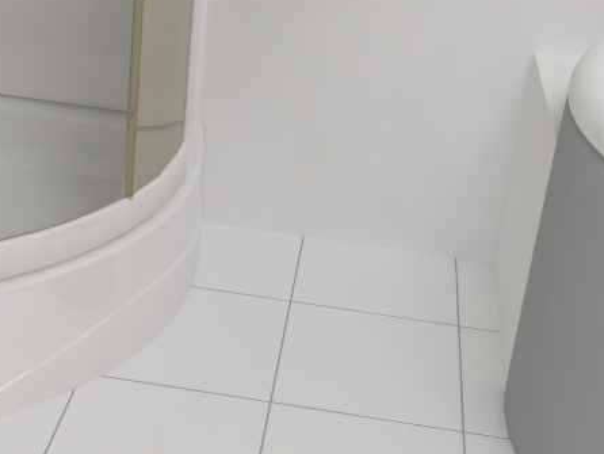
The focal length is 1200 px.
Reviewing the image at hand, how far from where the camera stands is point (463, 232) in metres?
2.59

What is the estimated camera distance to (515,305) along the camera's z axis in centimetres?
222

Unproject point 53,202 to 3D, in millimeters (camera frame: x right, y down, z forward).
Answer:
(-502, -49, 2417)

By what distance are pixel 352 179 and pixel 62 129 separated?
0.62 meters

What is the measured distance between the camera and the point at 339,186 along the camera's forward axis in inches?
101

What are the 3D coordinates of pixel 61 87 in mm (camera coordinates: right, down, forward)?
(-508, -294, 2512)

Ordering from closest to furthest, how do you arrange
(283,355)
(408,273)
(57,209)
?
(283,355), (57,209), (408,273)

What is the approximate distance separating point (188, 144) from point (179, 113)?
0.10 metres

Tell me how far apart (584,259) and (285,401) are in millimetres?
604

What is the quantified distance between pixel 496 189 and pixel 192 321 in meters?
0.71

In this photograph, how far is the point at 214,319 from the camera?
2309mm

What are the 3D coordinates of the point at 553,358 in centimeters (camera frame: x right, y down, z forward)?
(39, 20, 190)

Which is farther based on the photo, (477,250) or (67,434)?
(477,250)

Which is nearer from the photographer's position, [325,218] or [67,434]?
[67,434]

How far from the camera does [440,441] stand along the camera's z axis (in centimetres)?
206

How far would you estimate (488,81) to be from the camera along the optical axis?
243 cm

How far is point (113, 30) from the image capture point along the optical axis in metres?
2.44

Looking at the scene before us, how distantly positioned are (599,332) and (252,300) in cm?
81

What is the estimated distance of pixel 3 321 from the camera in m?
1.91

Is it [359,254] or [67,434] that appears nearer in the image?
[67,434]

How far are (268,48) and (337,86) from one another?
16 centimetres

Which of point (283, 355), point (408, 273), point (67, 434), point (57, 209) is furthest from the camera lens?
point (408, 273)

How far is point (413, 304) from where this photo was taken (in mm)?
2438
